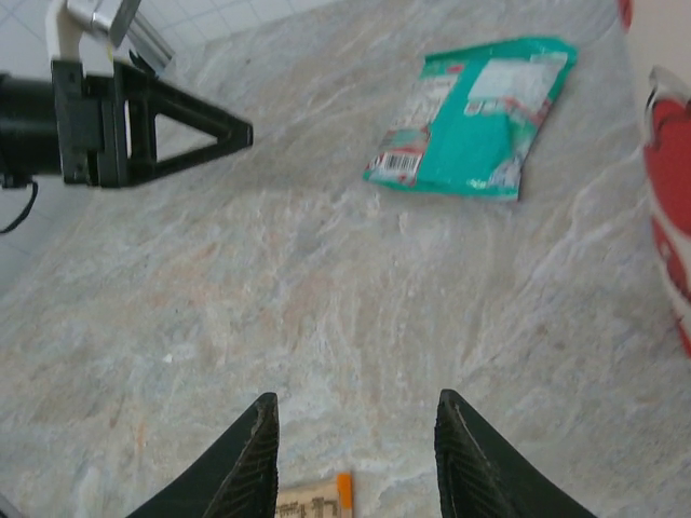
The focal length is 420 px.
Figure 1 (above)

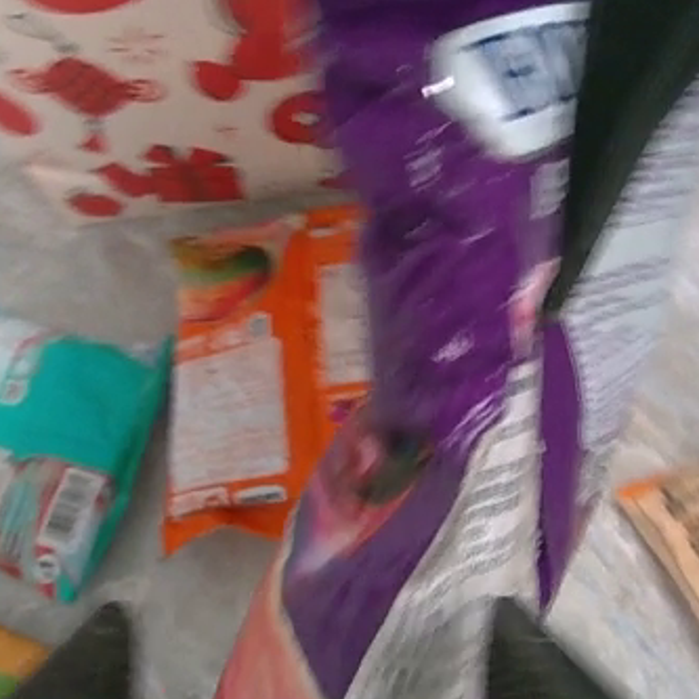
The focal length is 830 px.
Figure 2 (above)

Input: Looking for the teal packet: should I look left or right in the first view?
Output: right
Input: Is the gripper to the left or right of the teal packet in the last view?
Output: right
